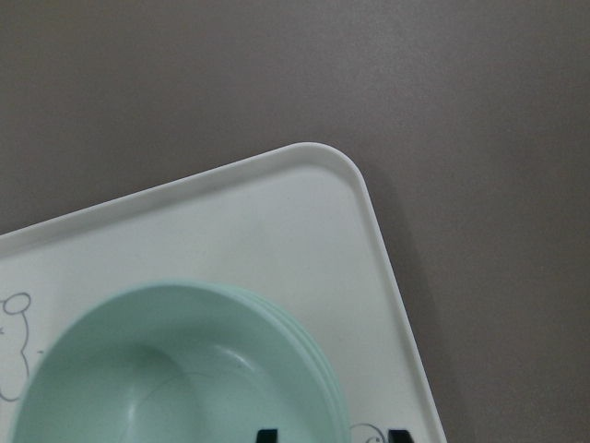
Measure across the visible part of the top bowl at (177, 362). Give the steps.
Physical span ≈ 13.7 cm
Edge pixels: (41, 363), (327, 363)
Apparent span = 327 − 41 = 286 px
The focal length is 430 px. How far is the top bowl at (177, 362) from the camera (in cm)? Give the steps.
Distance = focal length × physical span ÷ apparent span = 430 × 13.7 ÷ 286 = 20.6 cm
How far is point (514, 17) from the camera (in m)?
0.25
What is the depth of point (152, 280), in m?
0.26
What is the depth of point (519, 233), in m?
0.23
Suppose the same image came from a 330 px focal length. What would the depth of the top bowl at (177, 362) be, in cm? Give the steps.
Distance = focal length × physical span ÷ apparent span = 330 × 13.7 ÷ 286 = 15.8 cm
